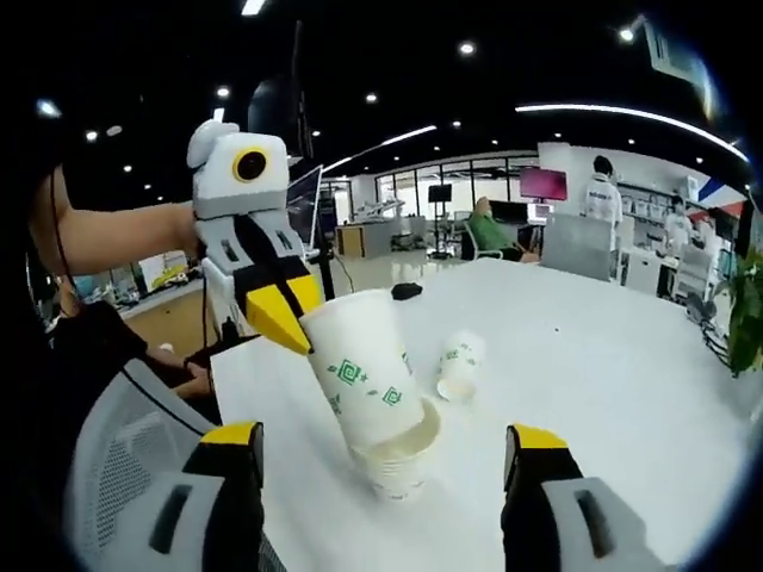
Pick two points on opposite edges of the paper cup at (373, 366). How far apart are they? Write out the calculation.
Actual size ≈ 5.4 cm
Edge pixels: (320, 382), (404, 357)
Size in pixels = √((404 - 320)² + (382 - 357)²) = 88 px
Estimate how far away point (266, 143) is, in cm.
14.6
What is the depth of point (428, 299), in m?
0.689
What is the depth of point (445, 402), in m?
0.323
